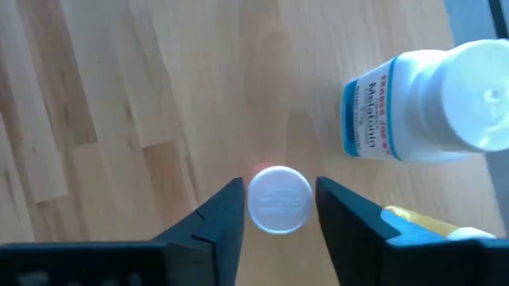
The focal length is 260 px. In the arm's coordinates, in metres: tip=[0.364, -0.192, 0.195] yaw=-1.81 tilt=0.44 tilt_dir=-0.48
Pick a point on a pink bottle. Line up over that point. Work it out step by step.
Pink bottle: pixel (277, 198)
Where the gripper would land: (283, 188)
Gap right in the image ≈ -0.003 m
Gap up in the image ≈ -0.003 m
Image right, in the arm's axes = (cos(yaw), sin(yaw)) = (cos(-1.81), sin(-1.81)) = (-0.237, -0.972)
Image up, in the arm's axes = (-sin(yaw), cos(yaw)) = (0.972, -0.237)
Move = gap right × image right + gap up × image up = -0.003 × (-0.237, -0.972) + (-0.003) × (0.972, -0.237) = (-0.002, 0.004) m
New position = tip + move = (0.364, -0.192) + (-0.002, 0.004) = (0.362, -0.188) m
Length of the move = √((-0.002)² + 0.004²) = 0.004 m
Lined up to begin with (within 0.02 m)? 0.004 < 0.02, so yes
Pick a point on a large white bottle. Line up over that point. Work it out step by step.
Large white bottle: pixel (430, 103)
Where the gripper would land: (283, 188)
Gap right in the image ≈ 0.048 m
Gap up in the image ≈ 0.032 m
Image right, in the arm's axes = (cos(yaw), sin(yaw)) = (cos(-1.81), sin(-1.81)) = (-0.237, -0.972)
Image up, in the arm's axes = (-sin(yaw), cos(yaw)) = (0.972, -0.237)
Move = gap right × image right + gap up × image up = 0.048 × (-0.237, -0.972) + 0.032 × (0.972, -0.237) = (0.020, -0.054) m
New position = tip + move = (0.364, -0.192) + (0.020, -0.054) = (0.384, -0.246) m
Length of the move = √(0.020² + (-0.054)²) = 0.058 m
Lined up to begin with (within 0.02 m)? 0.058 ≥ 0.02, so no
